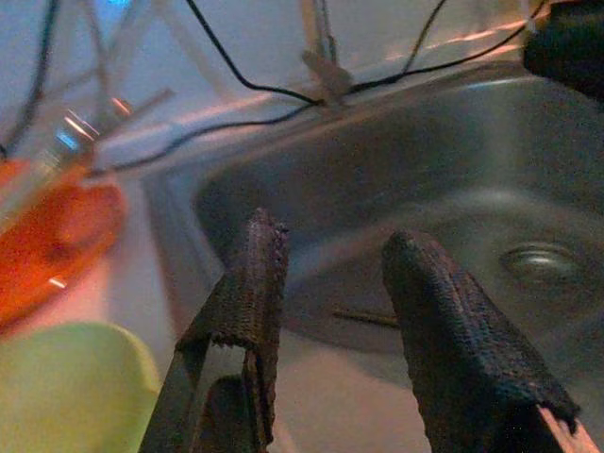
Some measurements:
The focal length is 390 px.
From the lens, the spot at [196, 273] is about 23 cm away.
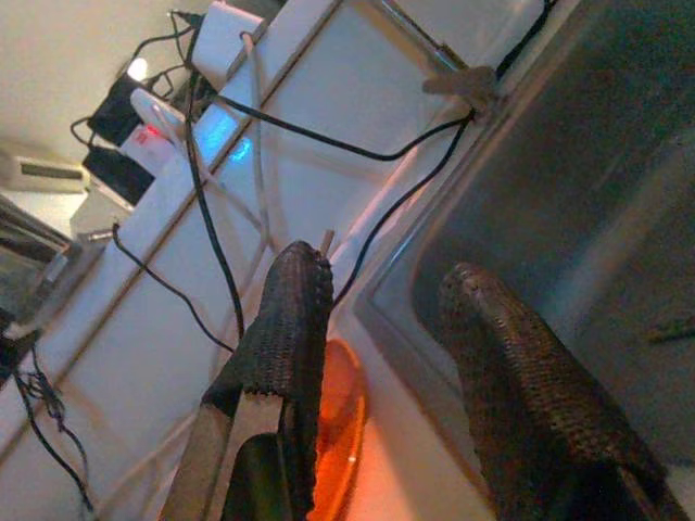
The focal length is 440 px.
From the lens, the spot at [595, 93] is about 40 cm away.
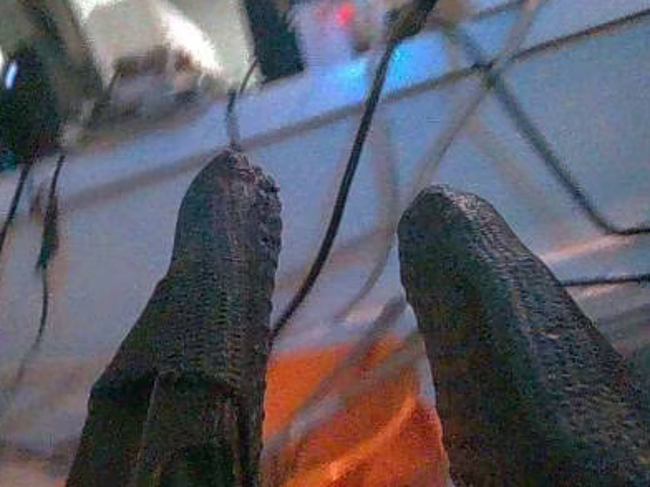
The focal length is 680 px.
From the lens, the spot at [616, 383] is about 7 cm away.
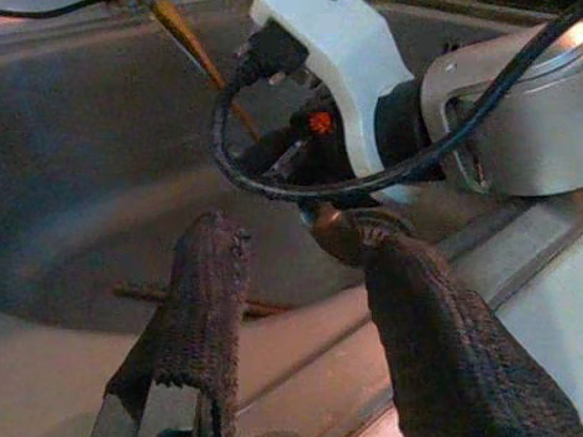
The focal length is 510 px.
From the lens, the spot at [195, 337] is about 7 cm away.
